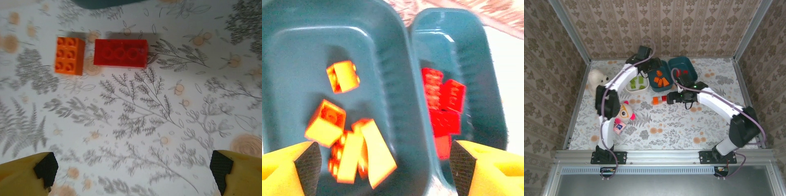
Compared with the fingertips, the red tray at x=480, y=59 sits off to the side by 165 mm right.
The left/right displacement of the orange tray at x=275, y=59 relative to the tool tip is 119 mm left.
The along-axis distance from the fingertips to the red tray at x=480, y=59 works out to 241 mm.
